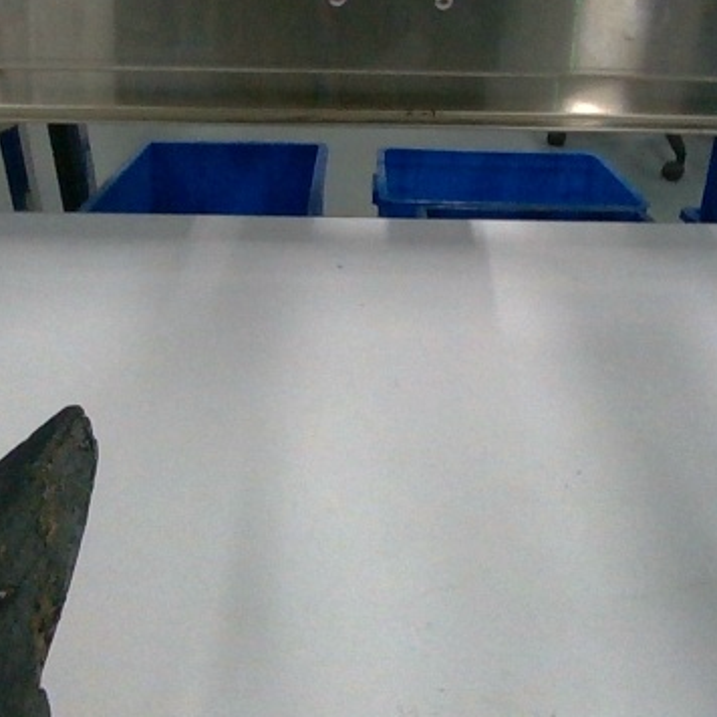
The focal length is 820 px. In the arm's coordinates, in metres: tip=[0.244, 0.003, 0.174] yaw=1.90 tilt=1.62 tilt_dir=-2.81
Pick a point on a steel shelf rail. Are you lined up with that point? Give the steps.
Steel shelf rail: pixel (305, 23)
Where the gripper would land, going straight down: below the picture
Gap right in the picture ≈ -0.041 m
Gap up in the picture ≈ 0.369 m
Picture right, in the arm's axes = (cos(yaw), sin(yaw)) = (cos(1.90), sin(1.90)) = (-0.323, 0.946)
Picture up, in the arm's axes = (-sin(yaw), cos(yaw)) = (-0.946, -0.323)
Move = gap right × picture right + gap up × picture up = -0.041 × (-0.323, 0.946) + 0.369 × (-0.946, -0.323) = (-0.336, -0.158) m
New position = tip + move = (0.244, 0.003) + (-0.336, -0.158) = (-0.092, -0.155) m
Length of the move = √((-0.336)² + (-0.158)²) = 0.371 m
Lined up (within 0.02 m)? 0.371 ≥ 0.02, so no
